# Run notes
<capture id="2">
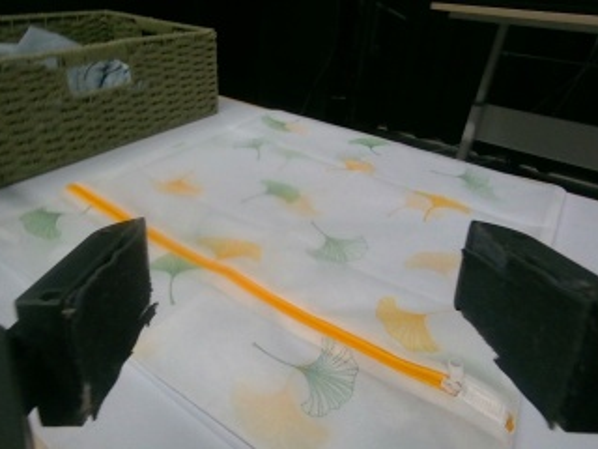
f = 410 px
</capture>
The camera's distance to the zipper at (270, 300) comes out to 11.3 in.
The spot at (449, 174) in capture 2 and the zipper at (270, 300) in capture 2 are 11.9 in apart.
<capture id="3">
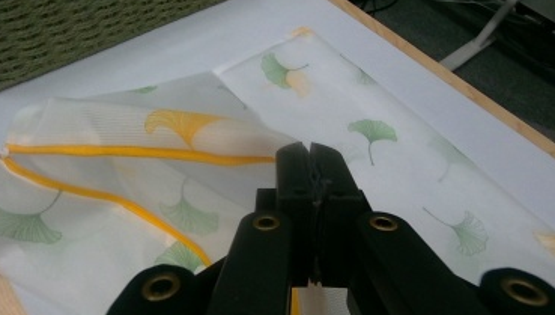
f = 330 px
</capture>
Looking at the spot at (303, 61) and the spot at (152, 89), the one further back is the spot at (303, 61).
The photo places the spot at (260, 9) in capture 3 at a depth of 18.2 in.
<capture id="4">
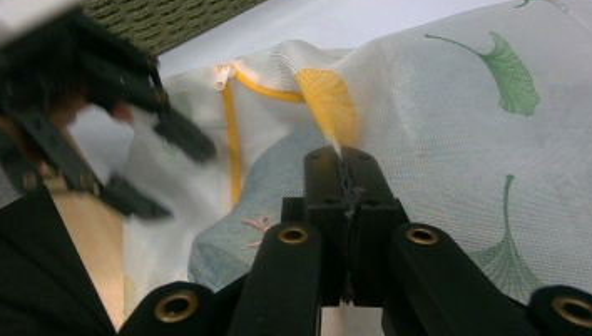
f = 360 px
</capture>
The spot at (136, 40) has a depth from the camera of 14.4 in.
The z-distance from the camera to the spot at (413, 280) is 2.5 in.
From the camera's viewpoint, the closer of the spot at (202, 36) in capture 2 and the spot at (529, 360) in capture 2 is the spot at (529, 360) in capture 2.
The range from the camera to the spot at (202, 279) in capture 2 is 11.7 in.
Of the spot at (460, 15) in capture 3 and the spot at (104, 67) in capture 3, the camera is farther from the spot at (460, 15) in capture 3.
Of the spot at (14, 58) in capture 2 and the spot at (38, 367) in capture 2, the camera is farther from the spot at (14, 58) in capture 2.
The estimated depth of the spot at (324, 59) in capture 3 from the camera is 16.7 in.
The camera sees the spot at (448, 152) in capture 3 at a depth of 14.6 in.
